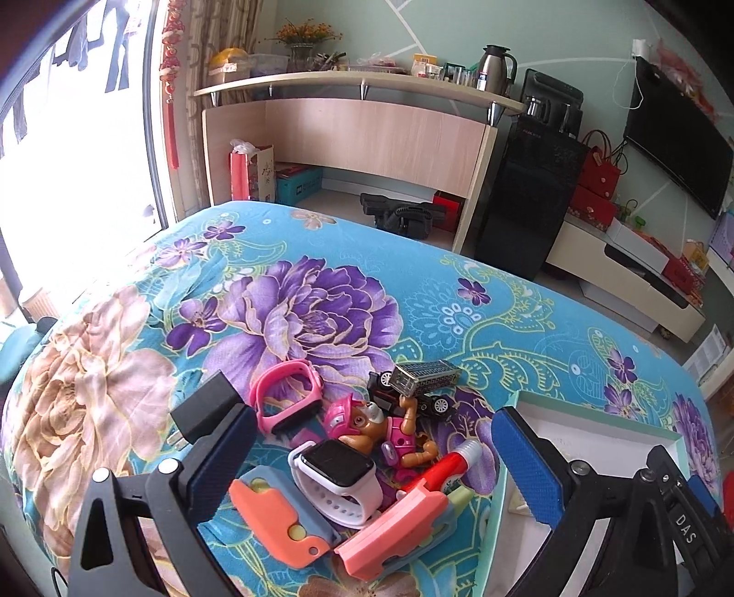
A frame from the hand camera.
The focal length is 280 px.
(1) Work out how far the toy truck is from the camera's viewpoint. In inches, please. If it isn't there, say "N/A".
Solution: around 7.4 in
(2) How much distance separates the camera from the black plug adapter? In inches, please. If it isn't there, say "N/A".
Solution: around 6.1 in
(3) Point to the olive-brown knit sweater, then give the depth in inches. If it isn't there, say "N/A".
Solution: N/A
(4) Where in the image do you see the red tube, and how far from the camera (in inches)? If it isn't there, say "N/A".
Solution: 452,466, 6.6 in
